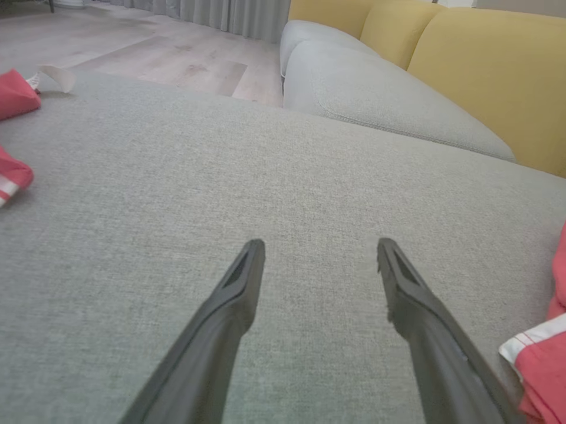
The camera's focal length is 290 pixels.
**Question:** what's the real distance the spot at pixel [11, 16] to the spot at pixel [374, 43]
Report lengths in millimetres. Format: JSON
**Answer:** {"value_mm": 2408}

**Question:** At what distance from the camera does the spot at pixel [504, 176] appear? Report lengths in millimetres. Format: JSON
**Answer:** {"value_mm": 349}

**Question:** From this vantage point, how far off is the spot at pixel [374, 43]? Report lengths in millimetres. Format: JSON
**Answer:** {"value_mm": 2040}

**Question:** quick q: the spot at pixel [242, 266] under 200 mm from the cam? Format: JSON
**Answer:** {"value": true}

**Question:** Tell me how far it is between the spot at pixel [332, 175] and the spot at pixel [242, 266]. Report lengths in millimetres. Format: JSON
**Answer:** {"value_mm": 180}

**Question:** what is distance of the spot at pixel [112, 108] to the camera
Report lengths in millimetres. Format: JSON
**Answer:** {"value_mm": 295}

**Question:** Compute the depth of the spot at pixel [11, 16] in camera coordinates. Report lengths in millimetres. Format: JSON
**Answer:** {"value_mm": 1983}

